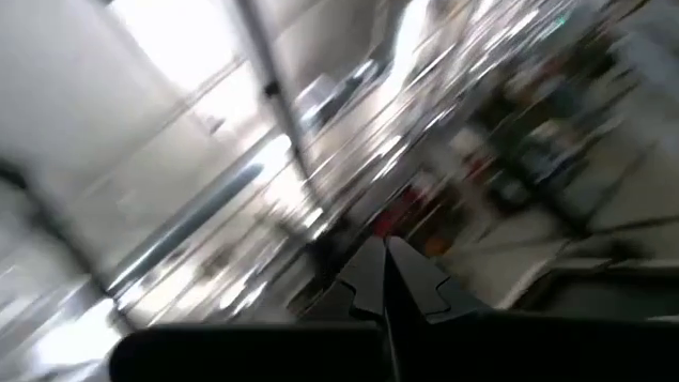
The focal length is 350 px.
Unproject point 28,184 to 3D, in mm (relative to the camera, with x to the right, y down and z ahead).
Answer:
(-1560, -32, 1739)

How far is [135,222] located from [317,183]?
1.485m

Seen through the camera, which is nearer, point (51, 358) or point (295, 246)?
point (51, 358)

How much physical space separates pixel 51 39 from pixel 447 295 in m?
1.925

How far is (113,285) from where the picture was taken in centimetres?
238.3

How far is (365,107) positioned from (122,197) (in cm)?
190.9

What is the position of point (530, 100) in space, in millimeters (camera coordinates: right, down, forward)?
(1735, -823, 3148)

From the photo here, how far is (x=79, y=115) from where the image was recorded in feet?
5.515

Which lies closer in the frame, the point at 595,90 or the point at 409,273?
the point at 409,273

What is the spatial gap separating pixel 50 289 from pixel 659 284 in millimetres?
2819

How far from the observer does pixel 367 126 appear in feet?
10.248

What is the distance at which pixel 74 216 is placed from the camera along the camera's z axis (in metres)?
1.992

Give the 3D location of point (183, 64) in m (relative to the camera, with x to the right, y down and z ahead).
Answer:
(-0.808, -0.653, 1.807)

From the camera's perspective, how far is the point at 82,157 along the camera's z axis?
1825 mm

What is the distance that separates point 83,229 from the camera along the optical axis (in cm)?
207.2

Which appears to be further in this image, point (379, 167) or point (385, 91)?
point (379, 167)

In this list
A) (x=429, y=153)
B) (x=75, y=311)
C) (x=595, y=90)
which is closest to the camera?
(x=75, y=311)

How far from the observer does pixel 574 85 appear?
2.969 meters

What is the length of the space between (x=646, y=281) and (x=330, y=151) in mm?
2611

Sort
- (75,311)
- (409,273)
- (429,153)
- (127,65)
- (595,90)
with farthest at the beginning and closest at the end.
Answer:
(429,153), (595,90), (75,311), (127,65), (409,273)

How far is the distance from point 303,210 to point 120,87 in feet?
6.196

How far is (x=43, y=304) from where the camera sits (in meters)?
2.157

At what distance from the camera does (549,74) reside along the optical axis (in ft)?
10.202
